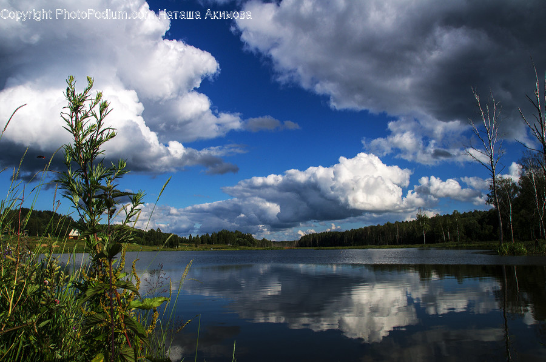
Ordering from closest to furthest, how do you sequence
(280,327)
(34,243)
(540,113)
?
1. (34,243)
2. (540,113)
3. (280,327)

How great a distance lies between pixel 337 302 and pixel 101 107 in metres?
10.8

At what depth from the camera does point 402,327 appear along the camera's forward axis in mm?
7566

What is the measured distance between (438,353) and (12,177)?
7485mm

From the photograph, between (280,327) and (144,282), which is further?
(144,282)

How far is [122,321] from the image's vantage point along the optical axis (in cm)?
187

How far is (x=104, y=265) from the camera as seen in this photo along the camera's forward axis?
6.22ft

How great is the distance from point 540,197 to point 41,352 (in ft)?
213

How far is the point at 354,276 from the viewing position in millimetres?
19734

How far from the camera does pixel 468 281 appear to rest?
14.6 m

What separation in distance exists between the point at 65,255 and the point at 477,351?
103 feet

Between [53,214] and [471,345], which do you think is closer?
[53,214]

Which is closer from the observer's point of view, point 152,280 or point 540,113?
point 540,113

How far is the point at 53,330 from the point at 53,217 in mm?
1253

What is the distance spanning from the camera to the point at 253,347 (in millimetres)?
6766

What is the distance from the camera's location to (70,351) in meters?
3.04

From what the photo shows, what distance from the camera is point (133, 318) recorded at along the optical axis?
7.07 ft

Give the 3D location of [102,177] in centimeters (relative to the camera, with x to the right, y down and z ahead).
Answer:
(-110, -2, 194)

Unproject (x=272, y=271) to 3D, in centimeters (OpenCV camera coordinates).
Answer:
(-3, 770, 2555)

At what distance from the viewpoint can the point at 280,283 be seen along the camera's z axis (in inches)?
679

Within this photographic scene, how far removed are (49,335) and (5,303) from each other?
53 cm

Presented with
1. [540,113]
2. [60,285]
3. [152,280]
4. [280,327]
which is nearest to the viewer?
[60,285]

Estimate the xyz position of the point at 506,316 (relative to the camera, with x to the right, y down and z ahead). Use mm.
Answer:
(6174, 3571, 7973)
